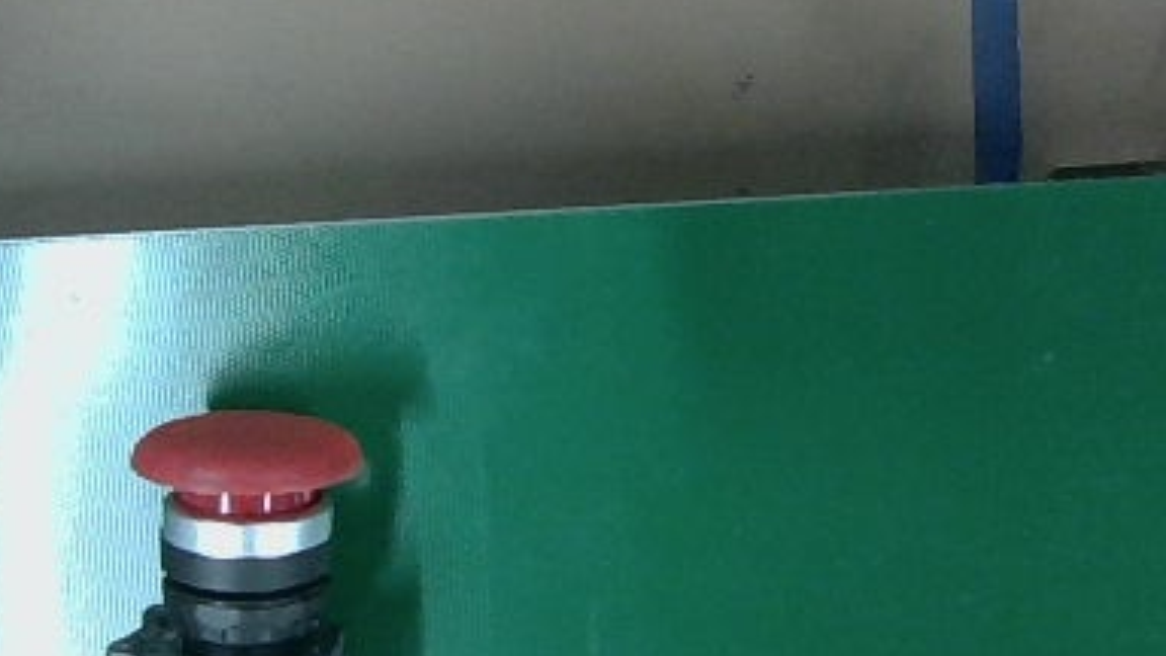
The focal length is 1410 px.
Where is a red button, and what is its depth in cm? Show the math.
Pixel: (235, 463)
Edge pixels: (132, 464), (362, 464)
Apparent size = 362 - 132 = 230 px
True size ≈ 4.1 cm
Depth = focal length * true size / apparent size = 1410 * 4.1 / 230 = 25.1 cm
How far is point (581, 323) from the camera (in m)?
0.257
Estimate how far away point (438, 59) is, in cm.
32.7
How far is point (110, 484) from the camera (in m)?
0.267
